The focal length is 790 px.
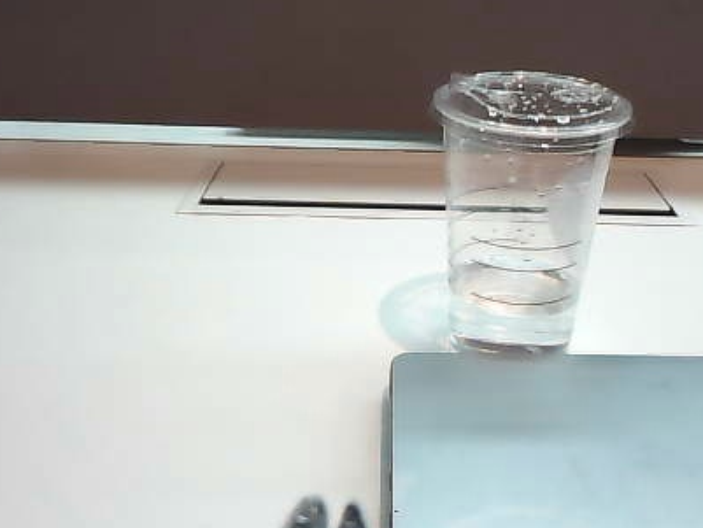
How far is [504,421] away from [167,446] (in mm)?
153

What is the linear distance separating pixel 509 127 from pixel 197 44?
1.389 feet

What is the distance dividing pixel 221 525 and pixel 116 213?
333 mm

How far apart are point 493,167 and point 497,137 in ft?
0.050

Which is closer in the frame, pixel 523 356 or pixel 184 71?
pixel 523 356

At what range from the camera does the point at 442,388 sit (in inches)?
15.02

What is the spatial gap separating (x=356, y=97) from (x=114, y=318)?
1.060ft

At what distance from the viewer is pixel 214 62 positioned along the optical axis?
69.8 centimetres

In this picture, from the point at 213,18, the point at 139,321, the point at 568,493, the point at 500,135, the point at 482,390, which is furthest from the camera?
the point at 213,18

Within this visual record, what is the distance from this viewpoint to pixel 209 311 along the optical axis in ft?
1.579

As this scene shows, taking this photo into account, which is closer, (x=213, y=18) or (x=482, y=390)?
(x=482, y=390)

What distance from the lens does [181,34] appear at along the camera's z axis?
68.7 cm

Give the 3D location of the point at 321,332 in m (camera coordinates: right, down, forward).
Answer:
(-0.017, 0.039, 0.460)

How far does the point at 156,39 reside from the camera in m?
0.691

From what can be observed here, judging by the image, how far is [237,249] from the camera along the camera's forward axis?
553 millimetres

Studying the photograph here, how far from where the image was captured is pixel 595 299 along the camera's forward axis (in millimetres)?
490

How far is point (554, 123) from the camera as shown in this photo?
0.344 metres

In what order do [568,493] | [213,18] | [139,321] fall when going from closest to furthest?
[568,493] → [139,321] → [213,18]

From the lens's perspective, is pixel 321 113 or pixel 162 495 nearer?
pixel 162 495

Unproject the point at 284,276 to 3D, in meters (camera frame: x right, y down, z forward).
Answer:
(-0.043, 0.008, 0.519)

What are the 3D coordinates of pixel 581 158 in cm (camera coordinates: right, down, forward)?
(10.4, -4.7, 35.1)

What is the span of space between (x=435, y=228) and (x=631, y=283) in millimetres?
147

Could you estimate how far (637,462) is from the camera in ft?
1.093
